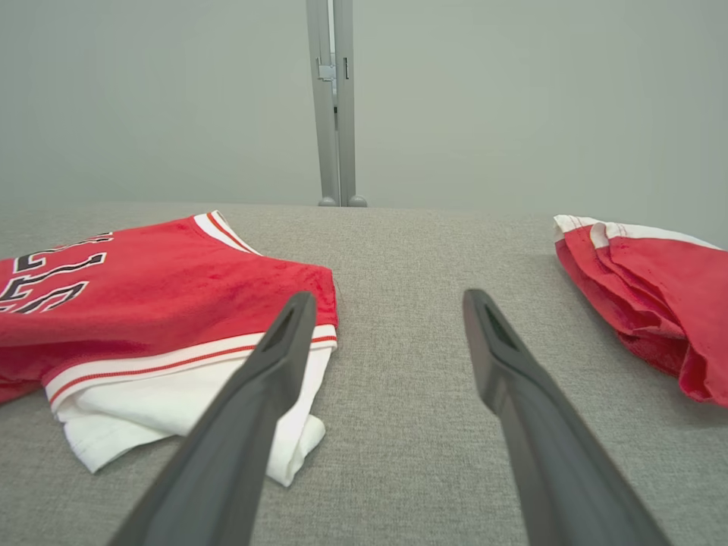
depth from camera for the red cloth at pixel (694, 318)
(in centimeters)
20.6 cm.
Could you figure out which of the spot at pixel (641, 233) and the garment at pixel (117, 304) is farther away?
The spot at pixel (641, 233).
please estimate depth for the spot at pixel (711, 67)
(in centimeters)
58.1 cm.
